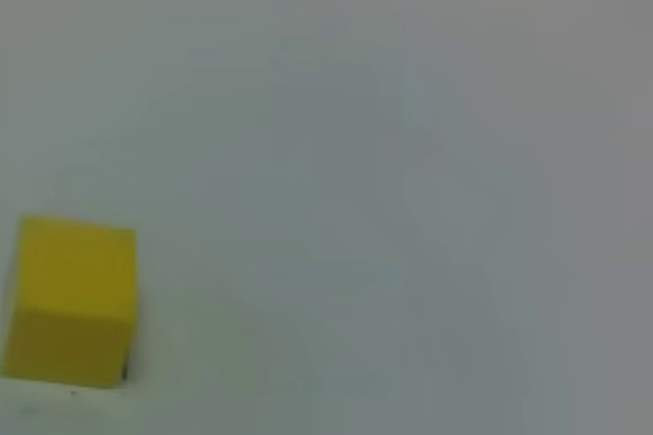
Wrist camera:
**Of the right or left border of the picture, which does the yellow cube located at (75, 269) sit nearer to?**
Left

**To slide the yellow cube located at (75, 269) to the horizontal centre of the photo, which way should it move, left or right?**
Right

